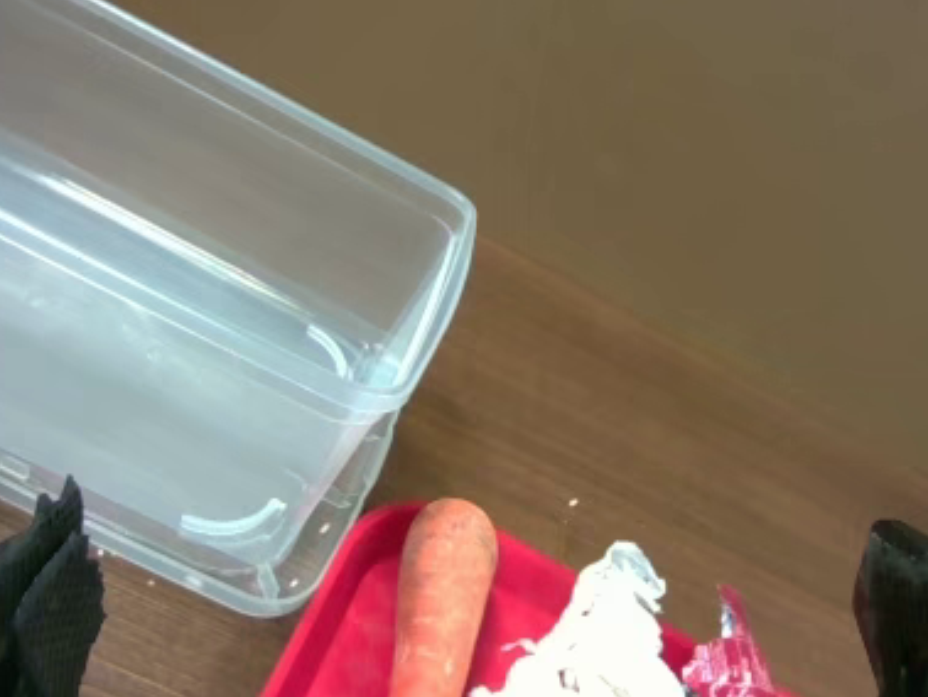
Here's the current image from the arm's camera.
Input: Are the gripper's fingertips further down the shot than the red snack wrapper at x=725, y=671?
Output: no
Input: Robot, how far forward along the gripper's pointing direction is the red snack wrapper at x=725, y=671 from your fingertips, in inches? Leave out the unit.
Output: 6
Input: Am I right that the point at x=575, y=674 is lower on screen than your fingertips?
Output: yes
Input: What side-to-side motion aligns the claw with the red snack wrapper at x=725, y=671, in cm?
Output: right 10
